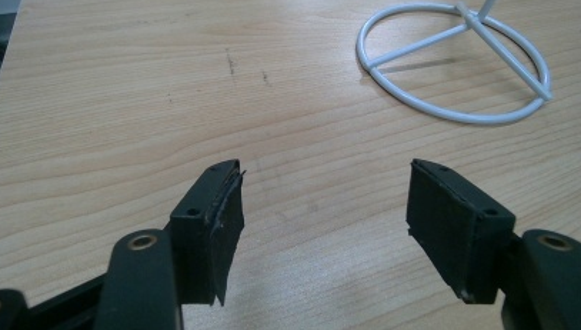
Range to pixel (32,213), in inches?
roughly 5.9 inches
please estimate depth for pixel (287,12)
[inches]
roughly 10.1 inches
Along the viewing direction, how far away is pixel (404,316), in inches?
roughly 5.1 inches
